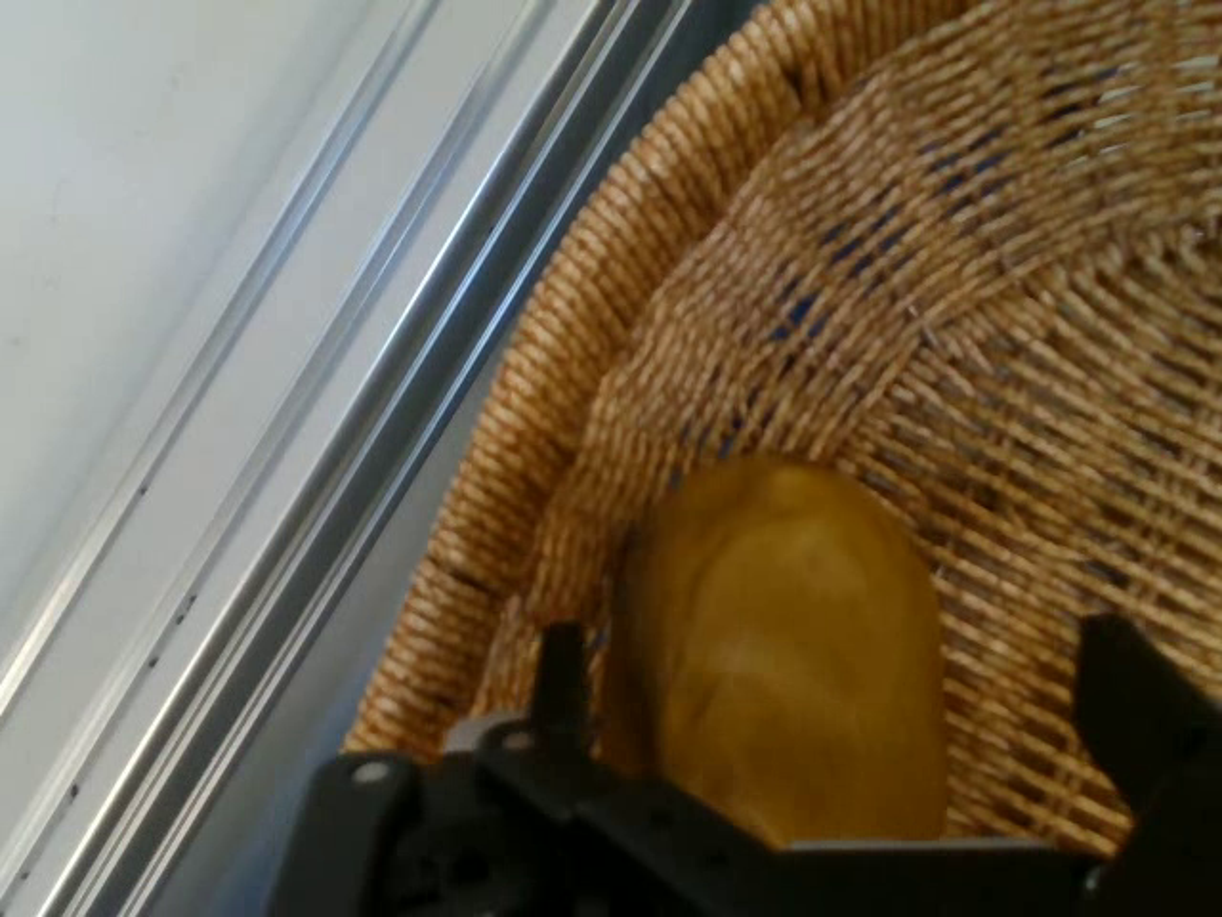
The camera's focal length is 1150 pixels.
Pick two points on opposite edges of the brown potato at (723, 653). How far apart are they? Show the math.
Actual span ≈ 5.7 cm
Endpoints: (608, 659), (938, 643)
Span in pixels = √((938 - 608)² + (659 - 643)²) = 330 px
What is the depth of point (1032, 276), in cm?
22.6
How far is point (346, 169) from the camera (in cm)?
31.2
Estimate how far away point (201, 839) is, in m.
0.303
